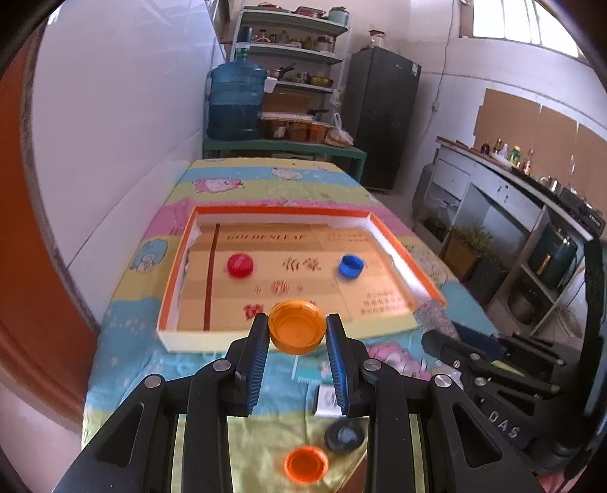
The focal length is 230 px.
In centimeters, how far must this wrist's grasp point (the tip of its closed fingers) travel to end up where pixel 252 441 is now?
10.5

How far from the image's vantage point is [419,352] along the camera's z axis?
8.37 inches

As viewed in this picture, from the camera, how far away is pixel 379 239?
373 millimetres

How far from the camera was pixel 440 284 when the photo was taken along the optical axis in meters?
0.314

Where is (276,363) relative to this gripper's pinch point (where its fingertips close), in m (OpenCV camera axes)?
(-0.019, 0.055, 0.059)

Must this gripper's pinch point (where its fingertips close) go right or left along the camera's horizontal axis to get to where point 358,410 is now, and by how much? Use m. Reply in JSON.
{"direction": "right", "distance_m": 0.020}

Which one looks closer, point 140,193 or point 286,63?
point 140,193

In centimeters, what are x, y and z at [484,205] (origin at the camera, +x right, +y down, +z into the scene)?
(122.6, -35.8, 115.7)

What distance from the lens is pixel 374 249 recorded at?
0.354 meters

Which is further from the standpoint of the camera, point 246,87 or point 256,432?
point 246,87

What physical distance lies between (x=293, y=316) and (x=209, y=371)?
61 mm

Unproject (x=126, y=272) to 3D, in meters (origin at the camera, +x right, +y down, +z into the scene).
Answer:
(-0.219, 0.017, 0.240)

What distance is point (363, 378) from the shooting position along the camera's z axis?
0.075 meters

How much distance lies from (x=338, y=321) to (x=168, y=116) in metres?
0.522

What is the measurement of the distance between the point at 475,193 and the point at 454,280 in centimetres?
120.2

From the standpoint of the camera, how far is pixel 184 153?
57.3cm

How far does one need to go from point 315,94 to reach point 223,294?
2.422m

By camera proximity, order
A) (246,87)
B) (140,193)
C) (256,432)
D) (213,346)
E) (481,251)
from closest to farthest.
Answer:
(256,432) < (213,346) < (140,193) < (246,87) < (481,251)

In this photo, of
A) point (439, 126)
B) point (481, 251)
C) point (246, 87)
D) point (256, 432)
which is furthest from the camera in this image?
point (439, 126)

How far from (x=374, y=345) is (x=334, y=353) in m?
0.148

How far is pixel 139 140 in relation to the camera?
263 mm

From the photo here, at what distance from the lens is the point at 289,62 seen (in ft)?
5.525

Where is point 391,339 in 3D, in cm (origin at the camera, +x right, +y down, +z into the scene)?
(9.7, 8.4, 22.2)

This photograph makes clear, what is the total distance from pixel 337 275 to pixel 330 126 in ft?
3.658

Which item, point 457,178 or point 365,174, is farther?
point 365,174

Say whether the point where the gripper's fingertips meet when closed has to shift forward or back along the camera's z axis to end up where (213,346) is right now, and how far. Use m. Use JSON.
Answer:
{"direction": "forward", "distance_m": 0.049}

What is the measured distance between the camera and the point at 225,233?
1.099 feet
